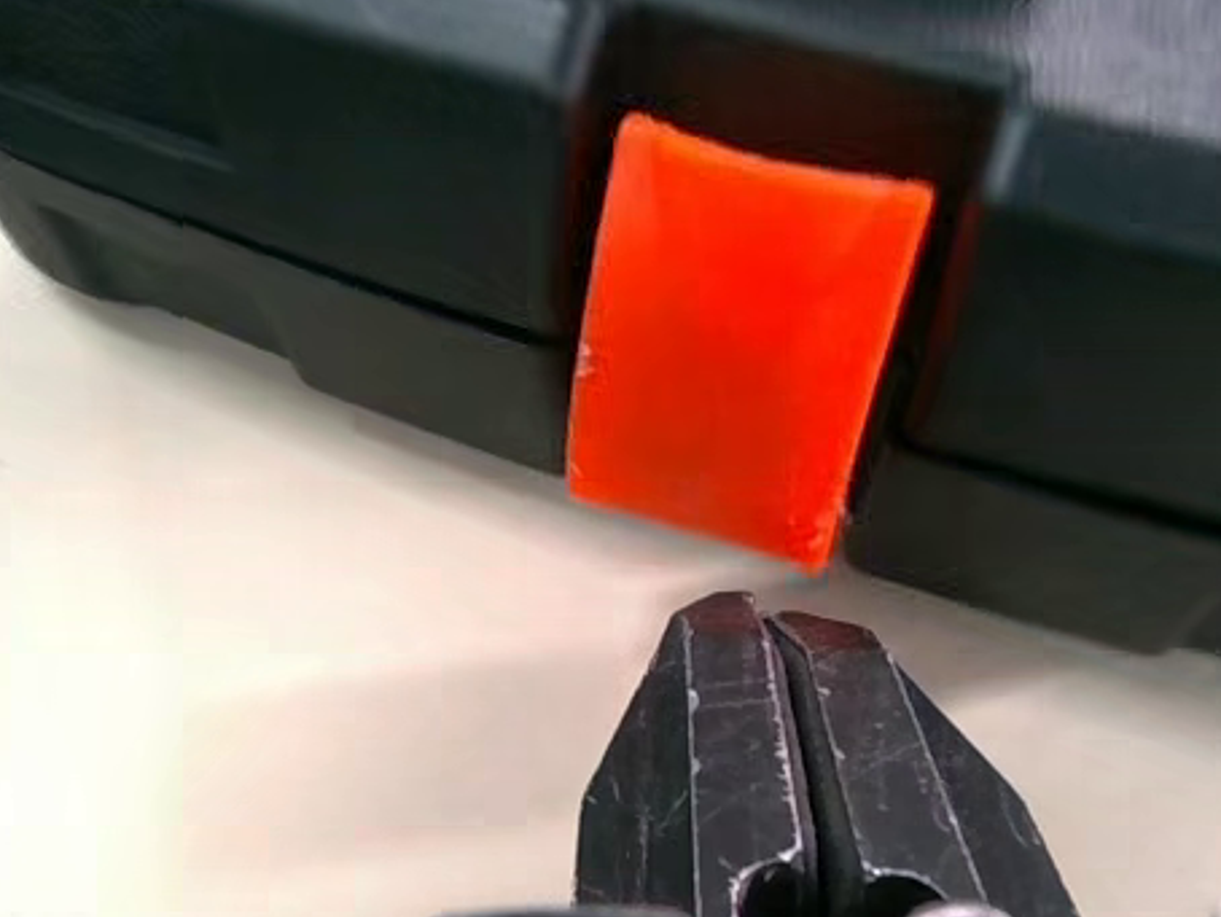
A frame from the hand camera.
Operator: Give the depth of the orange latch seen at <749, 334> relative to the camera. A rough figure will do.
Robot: 90 millimetres
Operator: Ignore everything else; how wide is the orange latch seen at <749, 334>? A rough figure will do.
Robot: 26 millimetres
